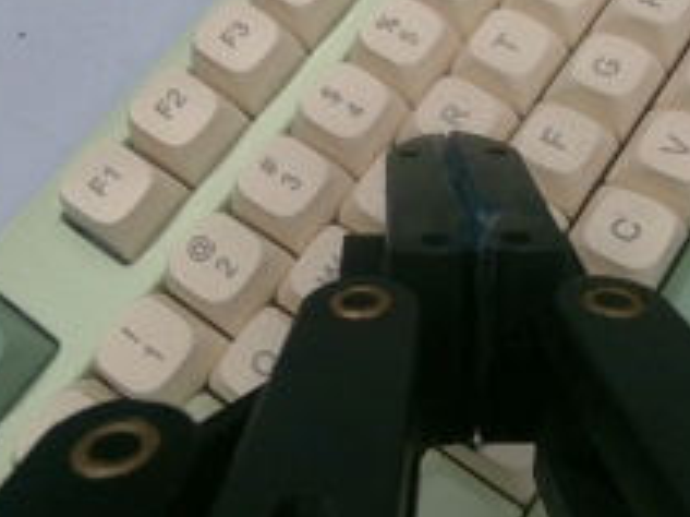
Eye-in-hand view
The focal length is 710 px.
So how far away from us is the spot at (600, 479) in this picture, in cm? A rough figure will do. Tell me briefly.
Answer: The z-distance from the camera to the spot at (600, 479) is 7 cm.
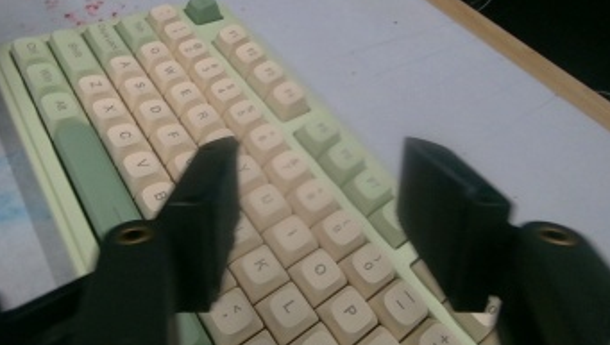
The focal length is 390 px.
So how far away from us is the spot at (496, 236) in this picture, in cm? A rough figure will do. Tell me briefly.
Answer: The z-distance from the camera to the spot at (496, 236) is 8 cm.
